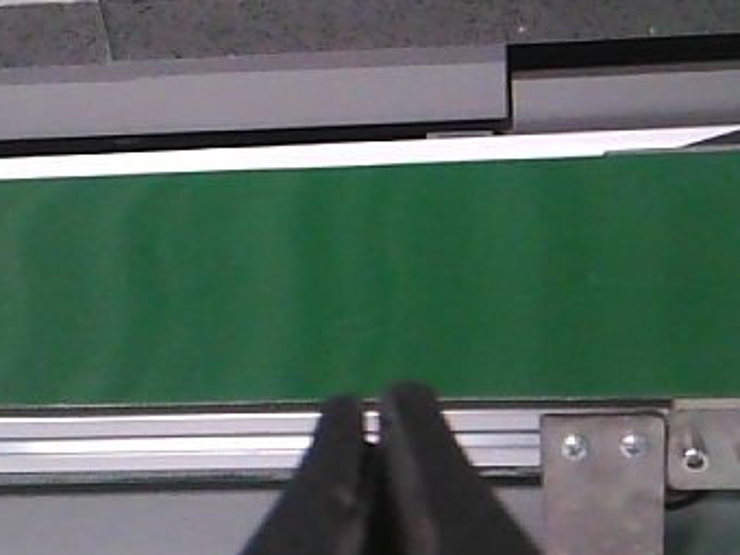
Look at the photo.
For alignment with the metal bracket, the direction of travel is right.
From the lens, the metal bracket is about 27.4 cm away.
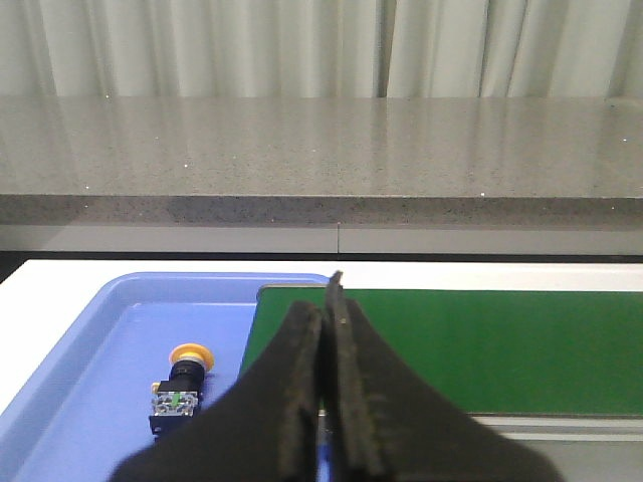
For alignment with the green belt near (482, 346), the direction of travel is right.
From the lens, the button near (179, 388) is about 39.9 cm away.
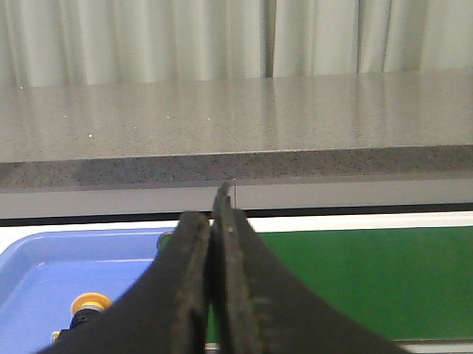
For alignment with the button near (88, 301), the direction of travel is left.
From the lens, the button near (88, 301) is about 41.0 cm away.
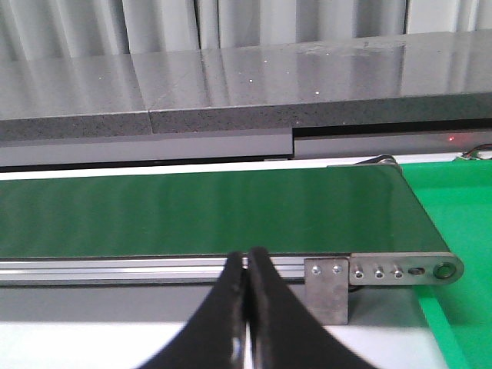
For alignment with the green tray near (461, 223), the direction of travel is right.
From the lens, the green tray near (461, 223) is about 37.5 cm away.
